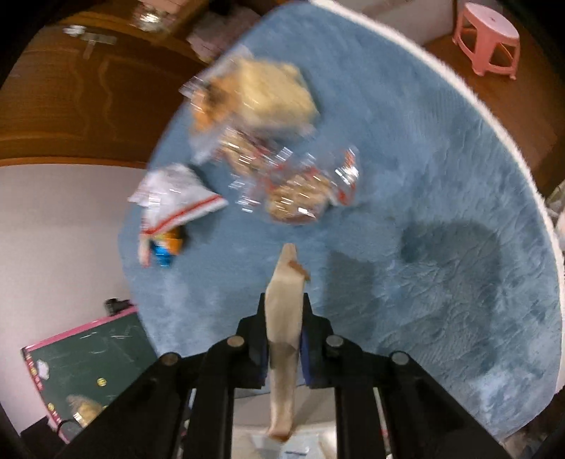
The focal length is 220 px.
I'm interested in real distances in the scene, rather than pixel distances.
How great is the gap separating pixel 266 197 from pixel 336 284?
10.2 centimetres

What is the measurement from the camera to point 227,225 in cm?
23.3

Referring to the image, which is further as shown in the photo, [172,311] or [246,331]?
[172,311]

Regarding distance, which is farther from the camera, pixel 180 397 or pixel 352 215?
pixel 352 215

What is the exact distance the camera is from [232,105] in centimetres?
18.1

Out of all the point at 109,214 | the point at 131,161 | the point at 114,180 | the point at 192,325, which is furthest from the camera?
the point at 131,161

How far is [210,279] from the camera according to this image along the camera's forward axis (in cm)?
25.9

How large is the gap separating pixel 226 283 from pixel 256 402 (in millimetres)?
158

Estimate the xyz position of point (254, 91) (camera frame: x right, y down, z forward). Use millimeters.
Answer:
(-24, -124, 144)

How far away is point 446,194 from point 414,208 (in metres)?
0.029

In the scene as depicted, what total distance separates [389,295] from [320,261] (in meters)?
0.065

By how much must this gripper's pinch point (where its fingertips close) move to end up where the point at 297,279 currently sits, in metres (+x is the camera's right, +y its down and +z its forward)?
(0.006, -0.020, -0.030)

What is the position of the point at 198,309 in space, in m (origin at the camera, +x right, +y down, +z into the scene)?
(-0.122, 0.095, 0.283)

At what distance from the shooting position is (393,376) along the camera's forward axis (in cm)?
6.1

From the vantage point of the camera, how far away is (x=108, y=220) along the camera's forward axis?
0.908m

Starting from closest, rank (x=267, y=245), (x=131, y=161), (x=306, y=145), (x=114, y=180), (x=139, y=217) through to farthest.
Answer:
(x=306, y=145) → (x=267, y=245) → (x=139, y=217) → (x=114, y=180) → (x=131, y=161)

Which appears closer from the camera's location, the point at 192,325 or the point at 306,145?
the point at 306,145

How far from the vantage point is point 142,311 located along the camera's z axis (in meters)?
0.420

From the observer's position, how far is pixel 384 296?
153 millimetres

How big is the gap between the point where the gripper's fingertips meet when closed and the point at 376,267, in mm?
78

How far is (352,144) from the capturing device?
0.155 m

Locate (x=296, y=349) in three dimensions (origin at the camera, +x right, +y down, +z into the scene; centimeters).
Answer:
(0.6, 4.9, 9.0)

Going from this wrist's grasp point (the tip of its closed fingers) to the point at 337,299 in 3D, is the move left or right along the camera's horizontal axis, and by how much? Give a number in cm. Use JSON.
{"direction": "right", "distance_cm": 4.5}

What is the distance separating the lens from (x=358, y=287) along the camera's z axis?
164mm

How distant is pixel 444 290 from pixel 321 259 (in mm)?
106

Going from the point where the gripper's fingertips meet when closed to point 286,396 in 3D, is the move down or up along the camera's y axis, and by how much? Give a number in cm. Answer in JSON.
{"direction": "down", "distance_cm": 5.1}

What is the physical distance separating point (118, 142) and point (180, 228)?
1.265 m
